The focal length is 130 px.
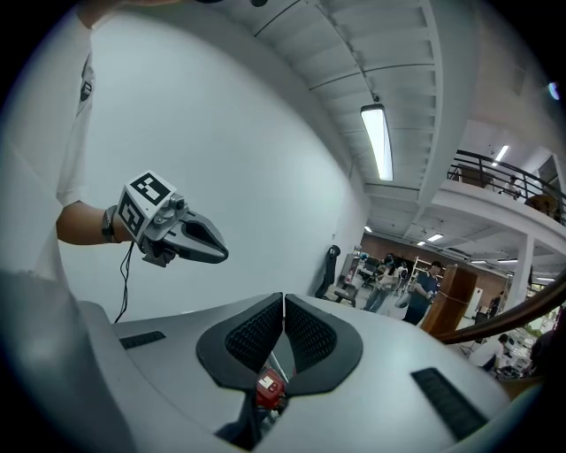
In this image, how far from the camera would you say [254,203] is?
2.891ft

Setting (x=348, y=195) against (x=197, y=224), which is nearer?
(x=197, y=224)

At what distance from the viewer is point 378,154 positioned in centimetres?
112.0

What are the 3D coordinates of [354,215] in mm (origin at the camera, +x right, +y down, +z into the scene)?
(1293, -220, 2376)

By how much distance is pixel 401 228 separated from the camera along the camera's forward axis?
13.686 ft

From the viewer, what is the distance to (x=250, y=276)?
100.5cm

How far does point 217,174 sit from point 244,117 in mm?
404

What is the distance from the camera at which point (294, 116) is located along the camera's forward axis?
35.74 inches

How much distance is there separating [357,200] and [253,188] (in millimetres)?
2205

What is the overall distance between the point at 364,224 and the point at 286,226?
9.412 feet

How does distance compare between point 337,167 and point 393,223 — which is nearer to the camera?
point 337,167

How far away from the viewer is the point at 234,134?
664 millimetres

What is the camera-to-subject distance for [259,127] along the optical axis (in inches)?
29.70

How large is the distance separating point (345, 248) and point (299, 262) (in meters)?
1.41

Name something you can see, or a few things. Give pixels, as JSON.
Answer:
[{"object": "vacuum", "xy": [267, 388]}]

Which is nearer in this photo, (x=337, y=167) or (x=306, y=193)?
(x=306, y=193)

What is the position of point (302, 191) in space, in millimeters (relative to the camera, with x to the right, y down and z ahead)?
(145, -323, 1189)

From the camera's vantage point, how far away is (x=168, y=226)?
17.9cm
